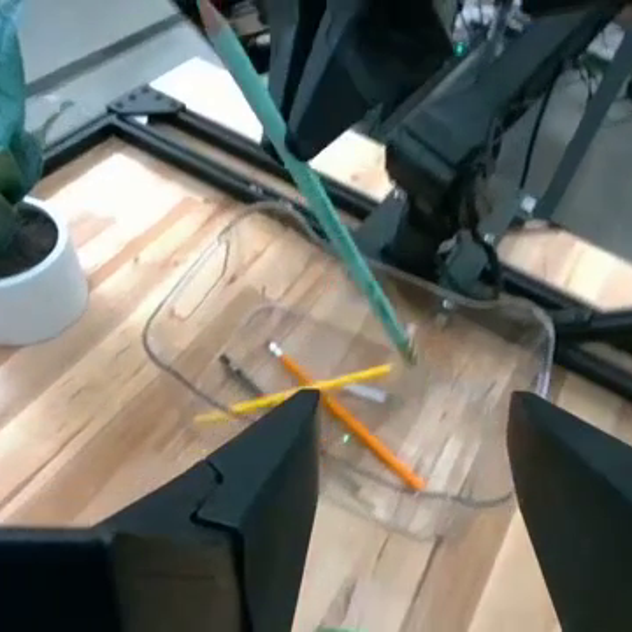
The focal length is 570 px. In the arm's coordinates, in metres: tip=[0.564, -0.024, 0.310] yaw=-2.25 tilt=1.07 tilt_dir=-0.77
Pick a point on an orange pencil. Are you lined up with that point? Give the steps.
Orange pencil: pixel (390, 457)
Where the gripper would land, going straight down: below the image
Gap right in the image ≈ 0.052 m
Gap up in the image ≈ 0.152 m
Image right, in the arm's axes = (cos(yaw), sin(yaw)) = (cos(-2.25), sin(-2.25)) = (-0.628, -0.778)
Image up, in the arm's axes = (-sin(yaw), cos(yaw)) = (0.778, -0.628)
Move = gap right × image right + gap up × image up = 0.052 × (-0.628, -0.778) + 0.152 × (0.778, -0.628) = (0.086, -0.136) m
Target = tip + move = (0.564, -0.024) + (0.086, -0.136) = (0.650, -0.160) m
Length of the move = √(0.086² + (-0.136)²) = 0.161 m
Lined up (within 0.02 m)? 0.161 ≥ 0.02, so no
